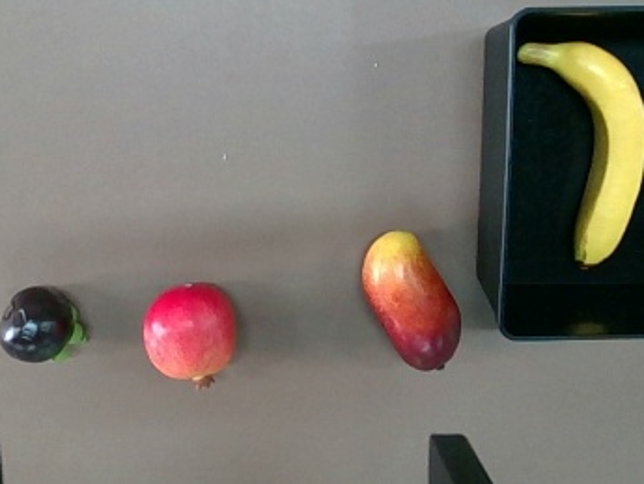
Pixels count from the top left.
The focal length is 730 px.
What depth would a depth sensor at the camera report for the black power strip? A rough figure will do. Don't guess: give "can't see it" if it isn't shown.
can't see it

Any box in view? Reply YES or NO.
YES

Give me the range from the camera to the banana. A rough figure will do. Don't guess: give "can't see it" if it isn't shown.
23 inches

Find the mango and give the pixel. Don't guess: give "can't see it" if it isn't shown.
(407, 301)

